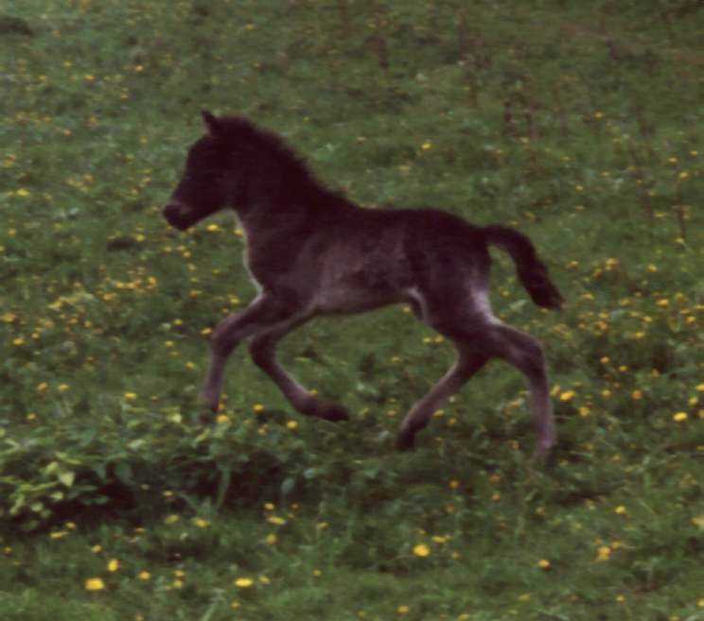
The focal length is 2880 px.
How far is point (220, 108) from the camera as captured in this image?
94.4 ft

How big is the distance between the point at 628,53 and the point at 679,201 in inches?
300

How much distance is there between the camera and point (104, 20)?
3353 cm

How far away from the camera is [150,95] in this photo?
2947cm

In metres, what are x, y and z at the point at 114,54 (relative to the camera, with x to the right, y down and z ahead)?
(-2.61, -2.82, 31.62)

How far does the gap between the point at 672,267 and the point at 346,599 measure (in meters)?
8.14

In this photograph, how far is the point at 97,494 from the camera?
14.7 meters

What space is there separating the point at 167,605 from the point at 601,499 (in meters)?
2.58

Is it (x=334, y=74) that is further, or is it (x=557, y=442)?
(x=334, y=74)

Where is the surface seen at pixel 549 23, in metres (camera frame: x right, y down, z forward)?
(2.27, -3.31, 33.12)

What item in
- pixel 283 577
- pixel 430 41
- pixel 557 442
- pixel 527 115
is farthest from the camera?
pixel 430 41

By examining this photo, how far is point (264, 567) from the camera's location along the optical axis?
529 inches

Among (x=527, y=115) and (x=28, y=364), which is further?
(x=527, y=115)

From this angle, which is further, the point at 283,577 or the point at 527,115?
the point at 527,115

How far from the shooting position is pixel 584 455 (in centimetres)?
1518

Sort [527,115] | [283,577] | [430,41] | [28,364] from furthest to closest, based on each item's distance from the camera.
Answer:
[430,41] → [527,115] → [28,364] → [283,577]

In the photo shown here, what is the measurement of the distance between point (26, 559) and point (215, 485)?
1.53m

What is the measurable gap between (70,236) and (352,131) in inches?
192

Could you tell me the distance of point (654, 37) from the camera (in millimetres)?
32094

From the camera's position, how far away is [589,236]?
72.1 ft

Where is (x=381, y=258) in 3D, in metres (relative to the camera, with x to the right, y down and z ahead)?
(0.16, -0.28, 15.69)

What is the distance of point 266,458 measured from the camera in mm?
15187

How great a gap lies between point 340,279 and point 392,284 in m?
0.41
